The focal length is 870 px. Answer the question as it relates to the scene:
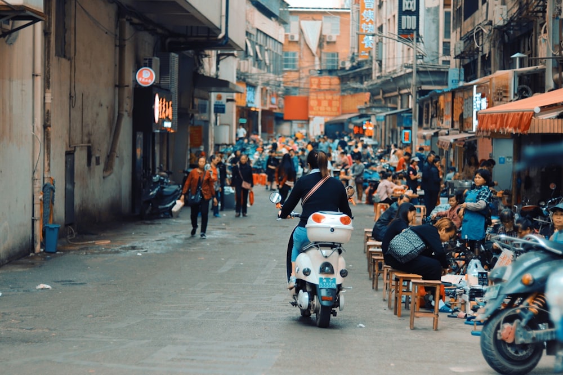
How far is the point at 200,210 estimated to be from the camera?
19688mm

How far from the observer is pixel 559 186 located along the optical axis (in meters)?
19.0

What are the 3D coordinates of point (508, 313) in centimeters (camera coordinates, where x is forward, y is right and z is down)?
(709, 185, 103)

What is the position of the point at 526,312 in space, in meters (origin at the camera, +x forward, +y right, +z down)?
(7.01, 1.98, 1.01)

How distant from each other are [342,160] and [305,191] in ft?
91.6

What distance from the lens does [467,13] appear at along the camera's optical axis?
3312 cm

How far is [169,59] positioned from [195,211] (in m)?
9.08

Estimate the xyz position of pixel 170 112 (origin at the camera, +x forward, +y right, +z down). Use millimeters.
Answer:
(26922, -3425, -2309)

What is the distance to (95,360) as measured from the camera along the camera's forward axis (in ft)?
24.6

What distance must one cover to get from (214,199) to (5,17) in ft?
29.5

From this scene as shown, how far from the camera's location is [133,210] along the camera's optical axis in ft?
80.9

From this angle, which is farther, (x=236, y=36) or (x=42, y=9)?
(x=236, y=36)

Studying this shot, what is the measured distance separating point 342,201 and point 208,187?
9.30 metres

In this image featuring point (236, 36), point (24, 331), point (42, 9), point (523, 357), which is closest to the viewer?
point (523, 357)

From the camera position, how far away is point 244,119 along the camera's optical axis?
68062mm

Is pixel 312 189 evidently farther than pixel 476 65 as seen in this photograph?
No

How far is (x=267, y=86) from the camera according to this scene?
79250 mm

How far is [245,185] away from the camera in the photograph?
78.8ft

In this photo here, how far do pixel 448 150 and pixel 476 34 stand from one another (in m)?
7.65

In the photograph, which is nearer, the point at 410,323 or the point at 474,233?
the point at 410,323

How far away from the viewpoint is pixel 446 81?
48.7 m

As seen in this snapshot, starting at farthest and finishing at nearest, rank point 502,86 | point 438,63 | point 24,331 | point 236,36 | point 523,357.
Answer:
point 438,63 > point 236,36 > point 502,86 > point 24,331 > point 523,357

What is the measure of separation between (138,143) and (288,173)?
14.6ft
